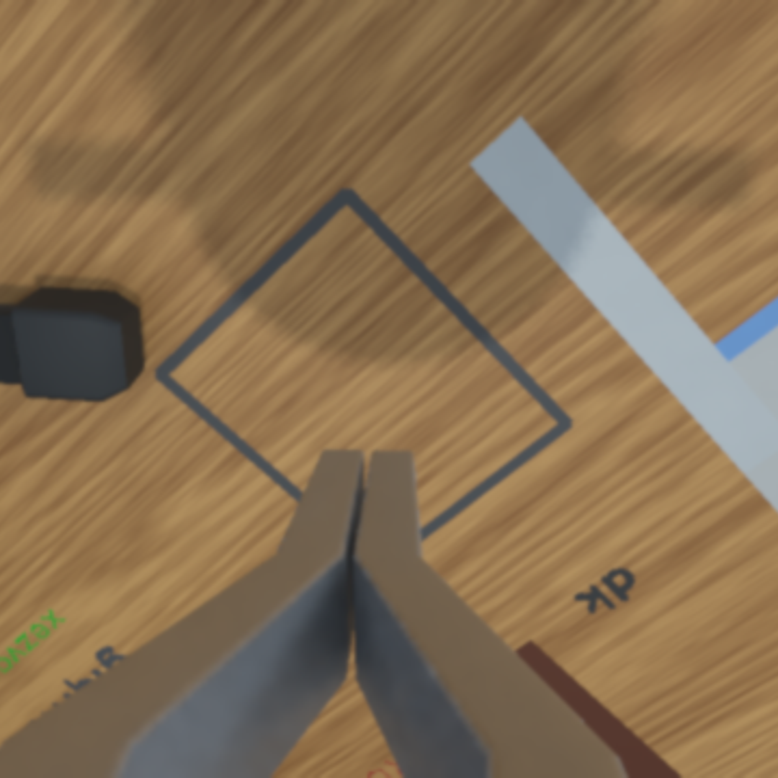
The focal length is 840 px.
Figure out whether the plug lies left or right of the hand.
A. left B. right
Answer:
A.
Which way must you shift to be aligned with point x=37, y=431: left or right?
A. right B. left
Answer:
B.
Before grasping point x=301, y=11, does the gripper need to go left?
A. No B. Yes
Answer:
B.
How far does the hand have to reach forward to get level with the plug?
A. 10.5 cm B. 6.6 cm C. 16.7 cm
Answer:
B.
